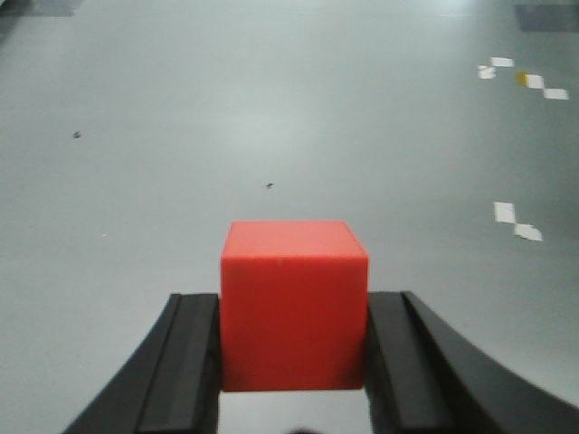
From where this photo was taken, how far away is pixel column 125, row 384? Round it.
3in from the camera.
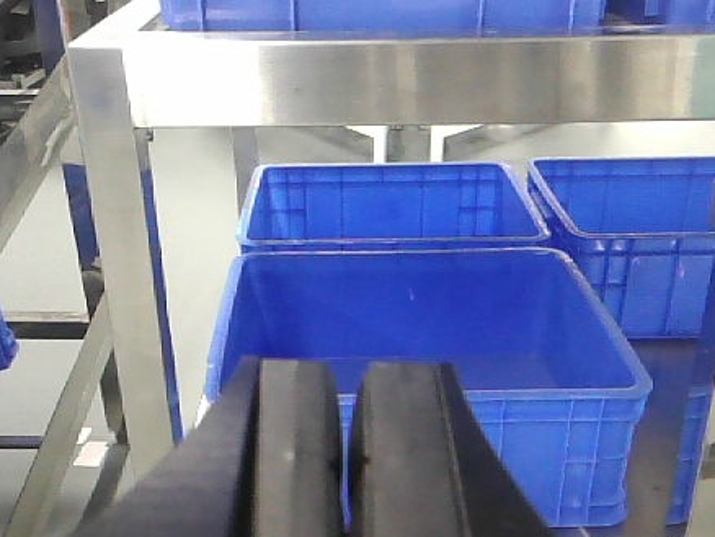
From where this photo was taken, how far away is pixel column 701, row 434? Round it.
28in from the camera.
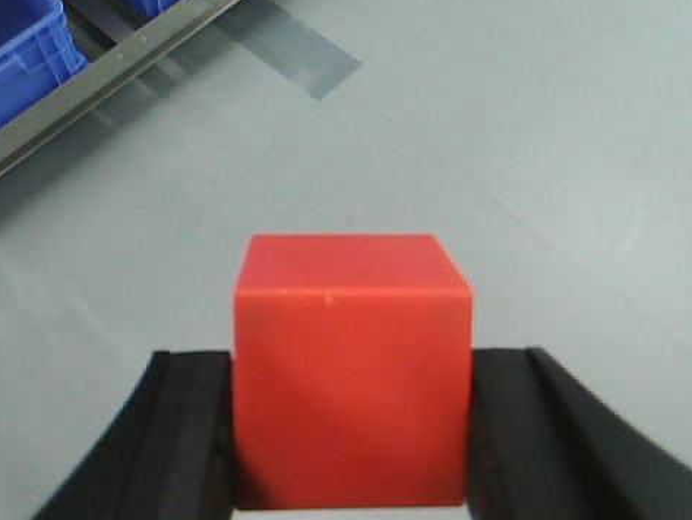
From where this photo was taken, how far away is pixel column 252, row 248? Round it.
5in from the camera.
